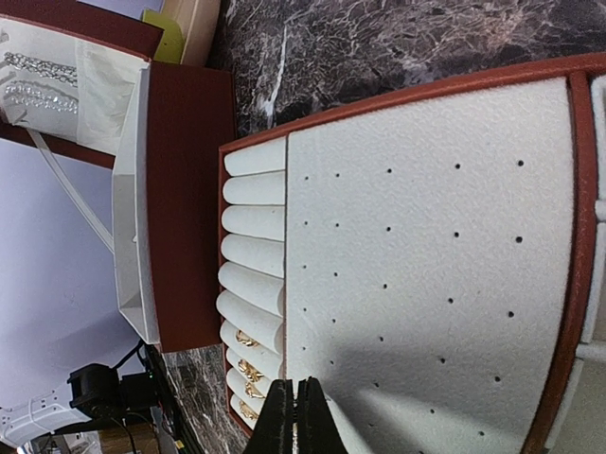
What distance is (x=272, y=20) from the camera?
16.1 centimetres

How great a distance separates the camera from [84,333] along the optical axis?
579 mm

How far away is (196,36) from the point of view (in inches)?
7.97

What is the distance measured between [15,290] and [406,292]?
2.371 ft

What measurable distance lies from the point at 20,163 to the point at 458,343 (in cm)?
69.0

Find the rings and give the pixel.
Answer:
(248,369)

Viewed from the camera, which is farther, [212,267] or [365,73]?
[212,267]

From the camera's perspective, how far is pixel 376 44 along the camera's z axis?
0.339 feet

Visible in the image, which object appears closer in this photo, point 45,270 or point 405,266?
point 405,266

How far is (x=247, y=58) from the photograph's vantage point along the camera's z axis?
18.5 centimetres

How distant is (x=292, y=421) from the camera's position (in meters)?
0.07

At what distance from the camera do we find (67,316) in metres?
0.55

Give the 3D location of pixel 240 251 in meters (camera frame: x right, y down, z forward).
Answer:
(-0.024, 0.011, 0.145)

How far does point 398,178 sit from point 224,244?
0.11 m

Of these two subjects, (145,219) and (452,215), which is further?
(145,219)

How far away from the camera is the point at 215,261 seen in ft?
0.58

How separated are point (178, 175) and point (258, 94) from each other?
0.212 feet

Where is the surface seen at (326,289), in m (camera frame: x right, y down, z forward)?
(0.010, 0.019, 0.097)
